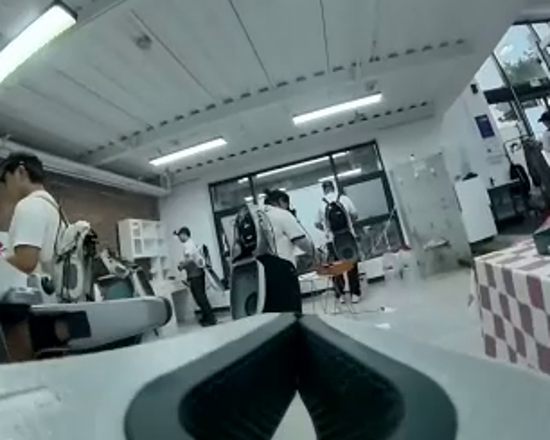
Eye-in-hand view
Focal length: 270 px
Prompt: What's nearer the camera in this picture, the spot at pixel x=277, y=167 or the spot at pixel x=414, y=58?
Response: The spot at pixel x=414, y=58 is nearer.

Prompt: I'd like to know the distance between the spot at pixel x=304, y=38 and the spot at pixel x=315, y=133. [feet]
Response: Best guess: 8.9 feet.

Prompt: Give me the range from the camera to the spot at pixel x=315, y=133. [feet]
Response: The camera is 16.4 feet from the spot at pixel x=315, y=133.

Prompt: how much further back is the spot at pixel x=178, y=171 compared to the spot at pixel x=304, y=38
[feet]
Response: Looks like 10.1 feet.

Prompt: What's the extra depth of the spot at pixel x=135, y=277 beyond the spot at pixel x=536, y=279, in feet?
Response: by 7.3 feet

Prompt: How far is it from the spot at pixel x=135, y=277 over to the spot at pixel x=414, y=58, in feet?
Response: 13.4 feet

